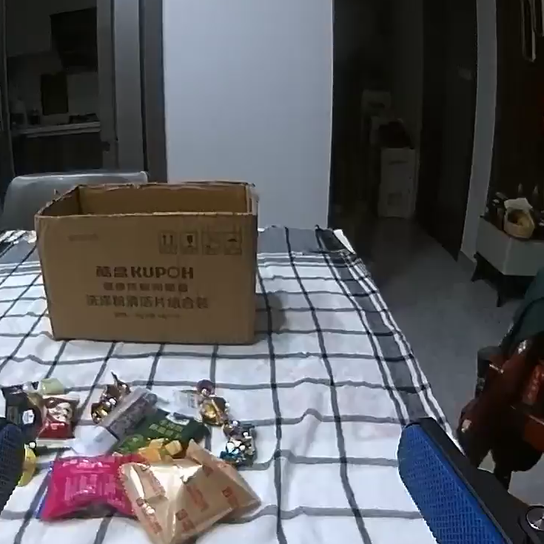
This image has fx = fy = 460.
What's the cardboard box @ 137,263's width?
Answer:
22.9 centimeters
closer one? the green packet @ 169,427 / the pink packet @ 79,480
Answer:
The pink packet
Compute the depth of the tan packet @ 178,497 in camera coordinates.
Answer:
27.1 centimeters
